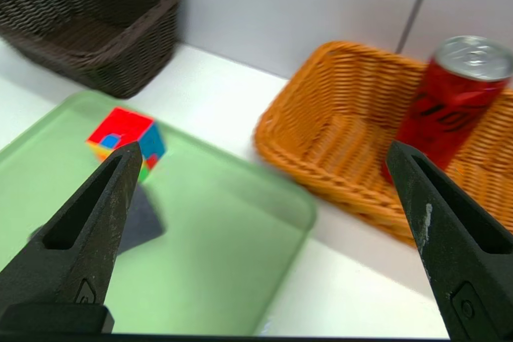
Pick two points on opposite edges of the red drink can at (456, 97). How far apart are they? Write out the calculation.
True size ~ 5.4 cm
Opposite edges: (422, 75), (483, 115)
Size in the image = sqrt((483 - 422)**2 + (115 - 75)**2) = 73 px
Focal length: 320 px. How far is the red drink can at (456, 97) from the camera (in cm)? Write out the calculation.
Distance = focal length * true size / size in the image = 320 * 5.4 / 73 = 23.7 cm
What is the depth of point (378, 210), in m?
0.250
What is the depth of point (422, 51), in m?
0.343
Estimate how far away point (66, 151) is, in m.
0.413
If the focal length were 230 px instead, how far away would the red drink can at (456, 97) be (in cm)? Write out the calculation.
Distance = focal length * true size / size in the image = 230 * 5.4 / 73 = 17.0 cm
